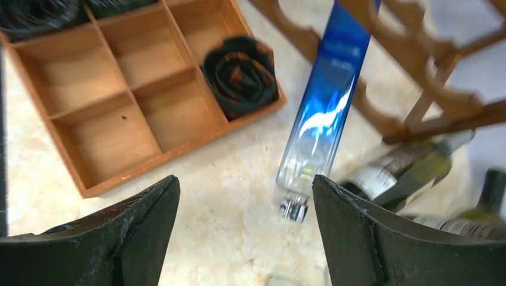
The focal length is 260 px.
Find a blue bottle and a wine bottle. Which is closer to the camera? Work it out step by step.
Blue bottle: pixel (318, 125), depth ≈ 32.3 cm
Wine bottle: pixel (415, 165), depth ≈ 35.6 cm
Comparison: 32.3 < 35.6
Closer: blue bottle
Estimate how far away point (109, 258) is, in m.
0.074
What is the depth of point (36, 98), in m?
0.260
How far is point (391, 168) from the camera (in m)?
0.349
